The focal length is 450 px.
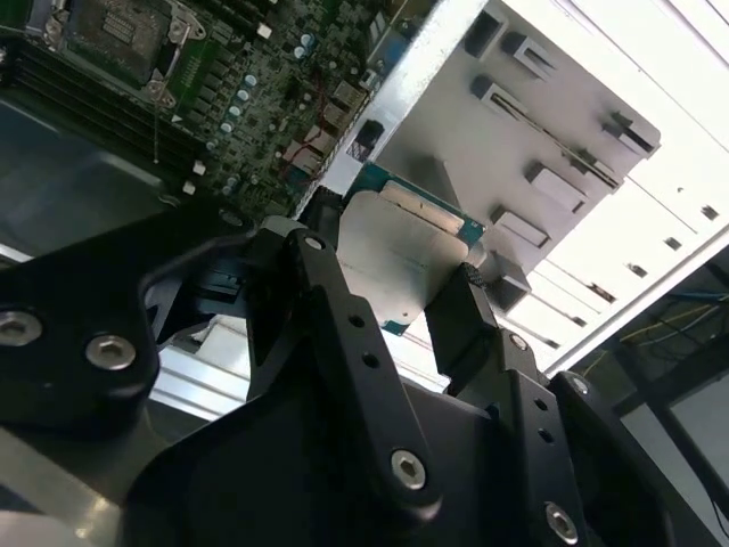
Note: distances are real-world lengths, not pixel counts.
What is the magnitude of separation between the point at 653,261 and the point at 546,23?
0.263 meters

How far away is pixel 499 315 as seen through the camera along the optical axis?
428 millimetres

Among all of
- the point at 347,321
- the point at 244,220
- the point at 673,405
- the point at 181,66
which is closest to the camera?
the point at 347,321

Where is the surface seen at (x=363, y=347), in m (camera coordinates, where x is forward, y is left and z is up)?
(0.083, 0.000, -0.014)

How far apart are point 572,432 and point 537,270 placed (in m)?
0.370

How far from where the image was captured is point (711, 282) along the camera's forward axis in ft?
4.538

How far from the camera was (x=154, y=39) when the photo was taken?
1.019ft

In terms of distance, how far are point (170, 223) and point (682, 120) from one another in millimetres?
428

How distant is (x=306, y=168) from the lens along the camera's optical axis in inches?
13.33

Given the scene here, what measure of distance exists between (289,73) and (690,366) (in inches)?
72.84

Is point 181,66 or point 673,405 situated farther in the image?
point 673,405

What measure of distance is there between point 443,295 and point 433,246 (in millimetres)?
18

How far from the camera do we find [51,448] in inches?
2.17

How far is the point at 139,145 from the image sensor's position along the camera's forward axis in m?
0.354

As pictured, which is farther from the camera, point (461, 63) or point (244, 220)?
point (461, 63)

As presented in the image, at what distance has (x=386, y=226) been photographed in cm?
14.1

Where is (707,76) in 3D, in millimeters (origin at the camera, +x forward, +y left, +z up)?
(352, -272, 153)

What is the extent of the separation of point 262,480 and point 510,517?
0.039 metres

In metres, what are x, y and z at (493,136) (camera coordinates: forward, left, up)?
(0.368, -0.107, 0.109)

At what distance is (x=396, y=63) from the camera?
0.186 metres

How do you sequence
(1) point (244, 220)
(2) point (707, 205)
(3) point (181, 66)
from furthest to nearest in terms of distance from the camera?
(2) point (707, 205) > (3) point (181, 66) > (1) point (244, 220)

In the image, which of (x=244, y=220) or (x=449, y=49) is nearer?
(x=244, y=220)

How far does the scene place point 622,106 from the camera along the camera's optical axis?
1.167 feet
